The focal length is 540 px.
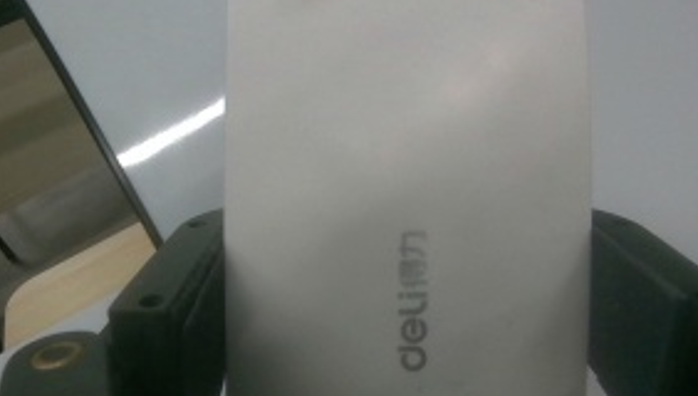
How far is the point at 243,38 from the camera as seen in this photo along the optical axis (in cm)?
8.9

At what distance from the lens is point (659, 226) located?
20.5 cm

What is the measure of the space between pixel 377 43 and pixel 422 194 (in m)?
0.025

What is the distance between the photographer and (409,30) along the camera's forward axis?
8.7 centimetres

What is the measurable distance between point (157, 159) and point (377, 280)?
0.112m

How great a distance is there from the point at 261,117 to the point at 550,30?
0.049 metres

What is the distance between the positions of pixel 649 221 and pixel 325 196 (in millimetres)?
168

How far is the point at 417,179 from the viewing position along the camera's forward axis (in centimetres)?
8.5

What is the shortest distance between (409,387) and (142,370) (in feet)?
0.134

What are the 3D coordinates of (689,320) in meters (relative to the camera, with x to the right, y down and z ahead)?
(0.042, 0.015, 0.066)

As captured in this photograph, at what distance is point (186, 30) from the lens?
0.588 feet

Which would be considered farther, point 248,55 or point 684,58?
point 684,58

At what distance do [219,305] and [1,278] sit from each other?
6.087 ft

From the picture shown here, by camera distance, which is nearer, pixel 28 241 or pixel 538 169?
pixel 538 169

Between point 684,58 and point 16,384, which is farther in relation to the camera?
point 684,58

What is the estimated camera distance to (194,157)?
0.572ft

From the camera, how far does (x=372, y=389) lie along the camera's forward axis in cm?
8.6

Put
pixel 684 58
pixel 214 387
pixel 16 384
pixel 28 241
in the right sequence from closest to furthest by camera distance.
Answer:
pixel 16 384 → pixel 214 387 → pixel 684 58 → pixel 28 241

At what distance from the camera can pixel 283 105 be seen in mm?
87

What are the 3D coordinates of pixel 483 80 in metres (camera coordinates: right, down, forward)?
(0.022, -0.019, 0.086)

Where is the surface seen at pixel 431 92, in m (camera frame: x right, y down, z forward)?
(0.013, -0.017, 0.086)

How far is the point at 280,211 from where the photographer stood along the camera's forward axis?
0.283 feet

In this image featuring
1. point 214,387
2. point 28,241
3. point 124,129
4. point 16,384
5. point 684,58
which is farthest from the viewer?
point 28,241
